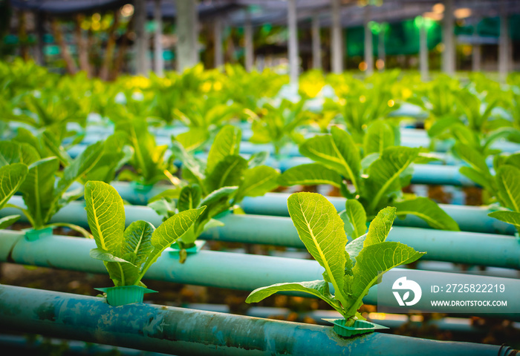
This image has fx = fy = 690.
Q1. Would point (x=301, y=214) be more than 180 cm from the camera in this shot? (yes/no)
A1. No.

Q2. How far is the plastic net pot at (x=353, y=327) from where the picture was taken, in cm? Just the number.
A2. 81.7

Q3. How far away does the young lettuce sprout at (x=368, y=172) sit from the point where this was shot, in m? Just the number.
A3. 1.026

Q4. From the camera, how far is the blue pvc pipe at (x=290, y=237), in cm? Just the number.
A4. 105.7

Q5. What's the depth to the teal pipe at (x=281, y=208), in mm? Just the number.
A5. 1203

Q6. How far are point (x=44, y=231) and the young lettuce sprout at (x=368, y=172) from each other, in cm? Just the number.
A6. 50.4

